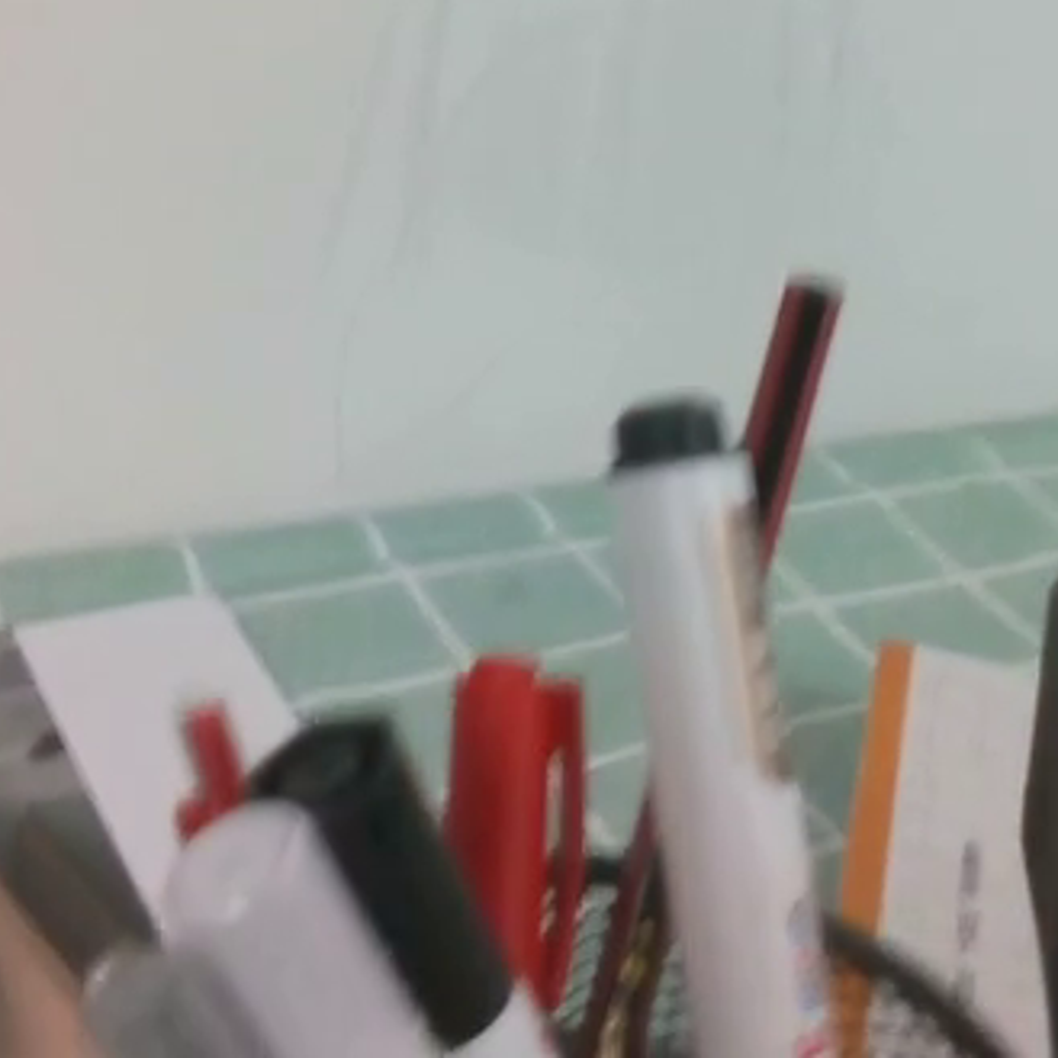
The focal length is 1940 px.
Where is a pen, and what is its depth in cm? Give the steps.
Location: (741, 882)
Endpoints: (651, 742), (781, 722)
Span in the image = √((781 - 651)² + (742 - 722)²) = 132 px
True span ≈ 1.4 cm
Depth = focal length × true span / span in the image = 1940 × 1.4 / 132 = 20.6 cm
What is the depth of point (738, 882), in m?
0.20
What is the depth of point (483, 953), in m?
0.18
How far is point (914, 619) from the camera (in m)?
0.47
